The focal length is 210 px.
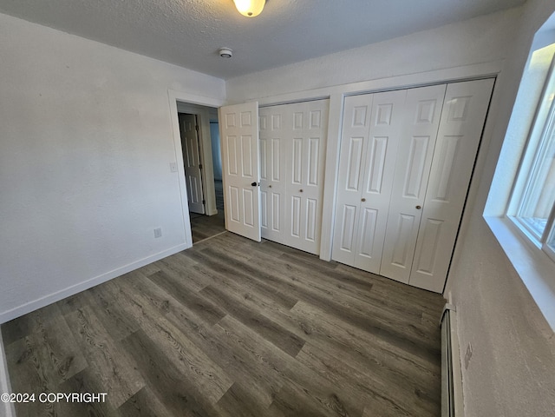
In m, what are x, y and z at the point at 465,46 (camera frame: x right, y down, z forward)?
(1.42, -1.22, 1.55)

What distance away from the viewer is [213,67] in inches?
98.3

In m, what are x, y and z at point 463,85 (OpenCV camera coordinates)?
(1.45, -0.96, 1.61)

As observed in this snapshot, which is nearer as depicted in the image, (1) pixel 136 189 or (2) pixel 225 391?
(2) pixel 225 391

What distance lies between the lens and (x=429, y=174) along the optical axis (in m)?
1.84

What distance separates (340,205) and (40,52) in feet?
9.80

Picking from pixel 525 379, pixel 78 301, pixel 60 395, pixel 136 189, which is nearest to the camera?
pixel 525 379

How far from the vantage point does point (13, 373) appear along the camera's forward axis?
130 cm

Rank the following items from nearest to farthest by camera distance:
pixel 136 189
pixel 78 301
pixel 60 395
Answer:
pixel 60 395, pixel 78 301, pixel 136 189

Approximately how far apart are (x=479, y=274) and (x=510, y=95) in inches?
43.9

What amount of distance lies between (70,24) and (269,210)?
2.56 meters

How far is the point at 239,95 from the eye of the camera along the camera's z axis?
289 centimetres

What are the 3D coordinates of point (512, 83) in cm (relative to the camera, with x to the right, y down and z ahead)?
(144, -76, 126)

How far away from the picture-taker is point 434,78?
65.8 inches

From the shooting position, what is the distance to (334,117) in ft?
7.15

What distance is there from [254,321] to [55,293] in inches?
74.4

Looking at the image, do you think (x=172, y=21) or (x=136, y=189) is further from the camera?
(x=136, y=189)

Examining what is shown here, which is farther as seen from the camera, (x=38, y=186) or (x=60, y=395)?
(x=38, y=186)

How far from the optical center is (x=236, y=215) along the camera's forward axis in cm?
330

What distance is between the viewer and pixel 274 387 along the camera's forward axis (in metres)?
1.23

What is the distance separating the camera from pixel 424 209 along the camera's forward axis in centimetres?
192

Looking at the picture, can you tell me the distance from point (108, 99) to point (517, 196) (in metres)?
3.29

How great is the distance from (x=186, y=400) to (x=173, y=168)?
2.28 meters
